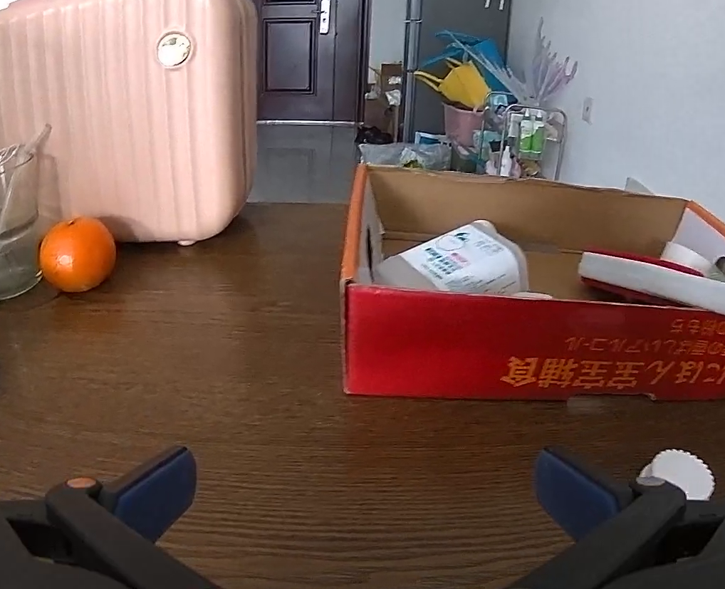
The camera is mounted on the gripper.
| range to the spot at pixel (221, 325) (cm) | 35.3 |
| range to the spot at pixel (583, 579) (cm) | 6.2 |
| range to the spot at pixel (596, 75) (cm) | 161.6 |
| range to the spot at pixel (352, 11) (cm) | 409.9 |
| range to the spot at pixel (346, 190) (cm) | 303.2 |
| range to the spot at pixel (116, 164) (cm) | 40.4 |
